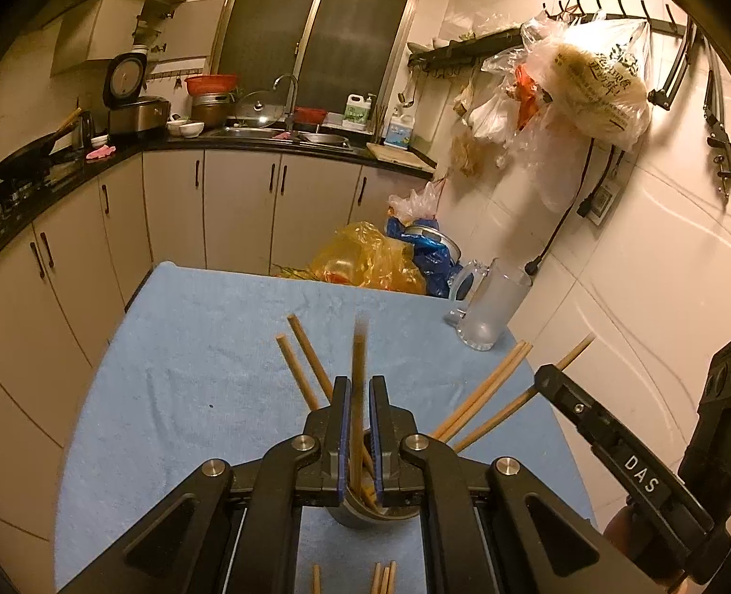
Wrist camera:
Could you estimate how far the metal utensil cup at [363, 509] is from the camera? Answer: 17.3 cm
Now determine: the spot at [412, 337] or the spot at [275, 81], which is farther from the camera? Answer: the spot at [275, 81]
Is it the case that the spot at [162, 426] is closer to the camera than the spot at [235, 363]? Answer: yep
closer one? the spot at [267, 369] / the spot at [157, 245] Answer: the spot at [267, 369]
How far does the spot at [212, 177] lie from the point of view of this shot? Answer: 114.7 cm
